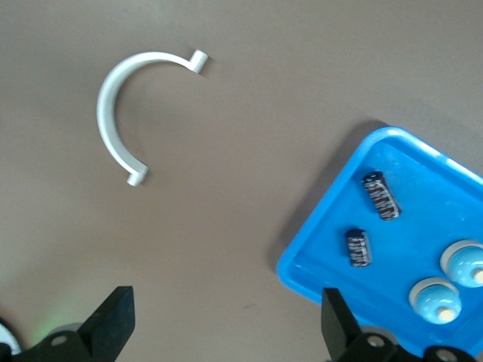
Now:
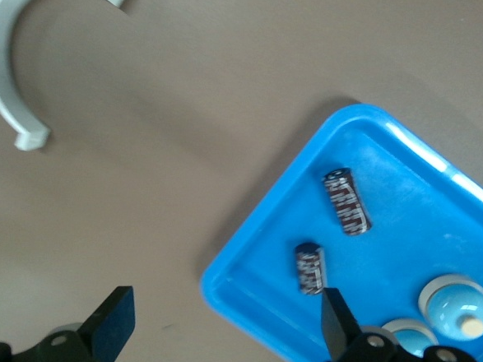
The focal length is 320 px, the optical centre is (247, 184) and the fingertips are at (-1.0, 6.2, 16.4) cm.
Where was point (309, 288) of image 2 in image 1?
[358, 262]
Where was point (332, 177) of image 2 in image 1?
[369, 179]
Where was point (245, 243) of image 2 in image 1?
[310, 235]
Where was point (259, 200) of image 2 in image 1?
[314, 202]
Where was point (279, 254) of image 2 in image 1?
[332, 240]
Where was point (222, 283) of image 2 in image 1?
[292, 267]
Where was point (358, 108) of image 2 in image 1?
[385, 130]
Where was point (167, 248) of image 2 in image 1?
[244, 246]
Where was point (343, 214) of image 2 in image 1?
[380, 205]
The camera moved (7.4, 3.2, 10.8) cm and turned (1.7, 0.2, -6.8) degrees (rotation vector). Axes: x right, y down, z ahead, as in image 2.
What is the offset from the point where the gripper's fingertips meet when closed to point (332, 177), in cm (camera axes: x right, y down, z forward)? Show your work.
In image 1: (369, 179)
Lens distortion: small
Corrected for the turn = (369, 179) rotated by (-1.7, -0.2, 6.8) degrees = (367, 203)
Shift in x = 367 − 332 = 35 px
Pixels from centre = 367 − 247 = 120 px
Depth = (focal length × move right − pixels from centre × move ahead) / shift = (320 × 7.4 − 120 × 10.8) / 35 = (2368 − 1296) / 35 = 1072 / 35 = 30.6 cm
Right of the camera = (x − centre x) × depth / focal length = (332 − 247) × 30.6 / 320 = 8.1 cm
Down from the camera = (y − centre y) × depth / focal length = (177 − 184) × 30.6 / 320 = -0.7 cm
Offset = (right, down, depth) − fingertips = (8.1, -0.7, 30.6) − (-1.0, 6.2, 16.4) = (9.1, -6.9, 14.2) cm
If I closed now, would that point be between the fingertips? no
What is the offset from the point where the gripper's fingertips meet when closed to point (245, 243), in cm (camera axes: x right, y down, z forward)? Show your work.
In image 1: (310, 235)
Lens distortion: small
Corrected for the turn = (310, 235) rotated by (-1.7, -0.2, 6.8) degrees = (302, 252)
Shift in x = 302 − 245 = 57 px
Pixels from centre = 302 − 247 = 55 px
Depth = (focal length × move right − pixels from centre × move ahead) / shift = (320 × 7.4 − 55 × 10.8) / 57 = (2368 − 594) / 57 = 1774 / 57 = 31.1 cm
Right of the camera = (x − centre x) × depth / focal length = (245 − 247) × 31.1 / 320 = -0.2 cm
Down from the camera = (y − centre y) × depth / focal length = (243 − 184) × 31.1 / 320 = 5.7 cm
Offset = (right, down, depth) − fingertips = (-0.2, 5.7, 31.1) − (-1.0, 6.2, 16.4) = (0.8, -0.5, 14.7) cm
If I closed now, would that point be between the fingertips? no
